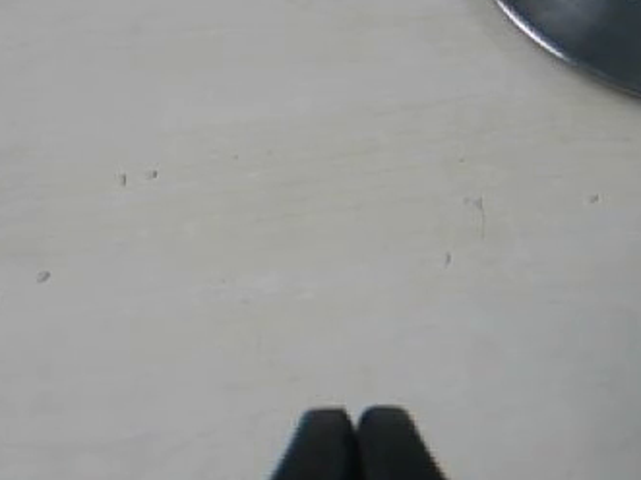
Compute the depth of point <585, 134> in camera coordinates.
0.392 m.

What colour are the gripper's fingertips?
The gripper's fingertips are black.

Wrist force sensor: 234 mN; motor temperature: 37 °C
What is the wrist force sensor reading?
The wrist force sensor reads 234 mN.

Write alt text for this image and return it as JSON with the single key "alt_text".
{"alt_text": "Robot gripper above a pale, scuffed surface, with part of a dark, rounded, shiny object in the top right corner"}

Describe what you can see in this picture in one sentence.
A pale, slightly marked surface fills most of the view, with the curved edge of a dark, shiny object in the top right corner and two dark gripper fingertips at the bottom.

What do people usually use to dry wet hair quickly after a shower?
A hair dryer

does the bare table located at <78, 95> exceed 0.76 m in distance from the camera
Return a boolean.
False

